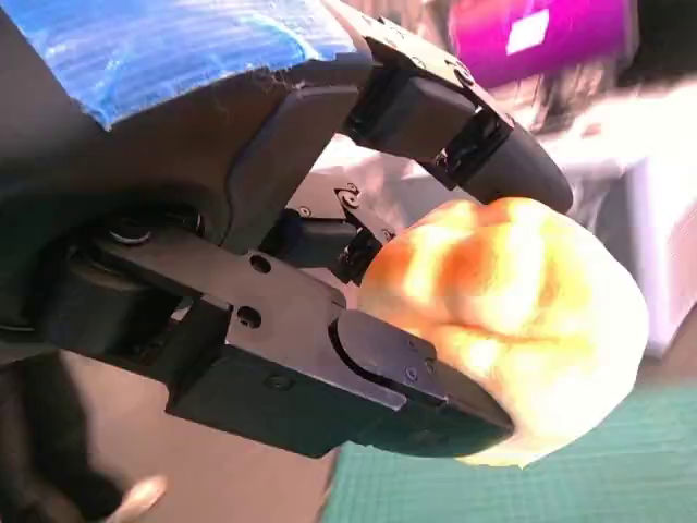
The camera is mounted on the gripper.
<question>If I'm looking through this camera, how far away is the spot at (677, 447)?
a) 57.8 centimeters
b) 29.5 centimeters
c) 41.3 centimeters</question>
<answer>b</answer>
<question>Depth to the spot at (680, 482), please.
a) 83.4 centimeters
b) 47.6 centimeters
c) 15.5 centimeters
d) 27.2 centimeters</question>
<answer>d</answer>
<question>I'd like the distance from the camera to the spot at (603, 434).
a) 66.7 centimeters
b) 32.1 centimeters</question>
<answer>b</answer>
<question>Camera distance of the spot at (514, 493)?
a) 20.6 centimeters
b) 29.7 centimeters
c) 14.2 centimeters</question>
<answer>b</answer>
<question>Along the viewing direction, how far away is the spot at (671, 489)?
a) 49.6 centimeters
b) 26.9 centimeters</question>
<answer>b</answer>
